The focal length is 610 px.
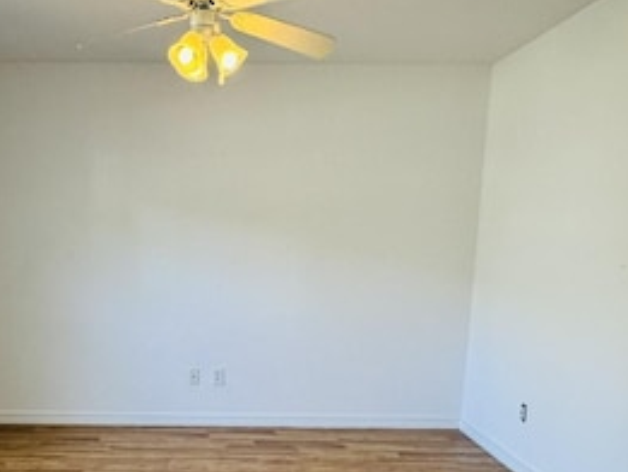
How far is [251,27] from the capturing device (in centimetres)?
264

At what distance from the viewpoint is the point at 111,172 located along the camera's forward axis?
4.19 metres

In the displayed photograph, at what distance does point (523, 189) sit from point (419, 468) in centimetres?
176

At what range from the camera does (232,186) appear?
4.32 meters

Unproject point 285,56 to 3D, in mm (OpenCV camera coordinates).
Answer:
(-233, -1066, 4171)

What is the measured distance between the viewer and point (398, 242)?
4479mm

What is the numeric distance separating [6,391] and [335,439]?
240 cm

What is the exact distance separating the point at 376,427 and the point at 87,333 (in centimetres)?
221

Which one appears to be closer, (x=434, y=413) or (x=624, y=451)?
(x=624, y=451)

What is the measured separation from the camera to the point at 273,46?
13.1 ft

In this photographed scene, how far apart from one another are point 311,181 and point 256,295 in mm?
855

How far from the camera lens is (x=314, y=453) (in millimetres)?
3783

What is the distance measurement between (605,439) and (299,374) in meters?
1.99

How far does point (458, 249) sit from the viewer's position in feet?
14.9

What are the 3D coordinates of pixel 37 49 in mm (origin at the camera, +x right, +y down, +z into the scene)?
(-1724, -1112, 3821)

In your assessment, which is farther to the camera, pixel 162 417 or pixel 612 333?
pixel 162 417

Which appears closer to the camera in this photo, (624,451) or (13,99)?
(624,451)

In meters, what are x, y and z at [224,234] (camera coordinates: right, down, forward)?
(-0.65, 0.02, 4.31)

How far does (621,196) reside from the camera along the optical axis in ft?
10.2

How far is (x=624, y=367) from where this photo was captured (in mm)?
2941

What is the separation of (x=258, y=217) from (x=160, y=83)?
3.61ft
